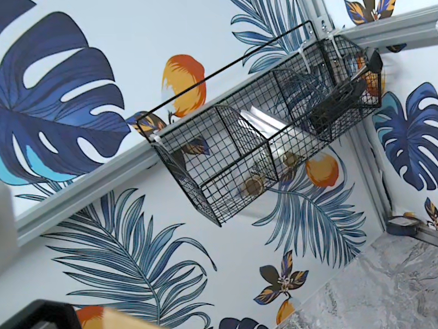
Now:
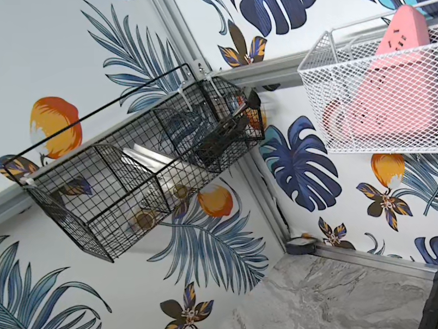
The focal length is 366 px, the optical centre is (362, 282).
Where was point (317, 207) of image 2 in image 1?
[426, 186]
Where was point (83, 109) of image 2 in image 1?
[209, 68]
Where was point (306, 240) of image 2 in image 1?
[409, 220]
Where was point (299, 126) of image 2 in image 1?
[421, 95]
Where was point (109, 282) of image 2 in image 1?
[216, 242]
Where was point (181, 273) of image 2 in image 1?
[282, 240]
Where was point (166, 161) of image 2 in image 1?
[280, 126]
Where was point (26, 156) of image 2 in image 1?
[156, 113]
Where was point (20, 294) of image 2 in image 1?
[142, 244]
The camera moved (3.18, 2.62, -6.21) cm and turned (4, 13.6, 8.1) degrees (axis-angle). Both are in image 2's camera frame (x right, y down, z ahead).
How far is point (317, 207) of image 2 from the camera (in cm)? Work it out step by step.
In image 1: (426, 186)
Lens distortion: small, but non-square pixels can throw off triangulation
Depth ≈ 87.6 cm
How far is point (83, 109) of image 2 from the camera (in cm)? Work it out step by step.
In image 1: (209, 68)
Lens distortion: small, but non-square pixels can throw off triangulation
Depth ≈ 60.7 cm
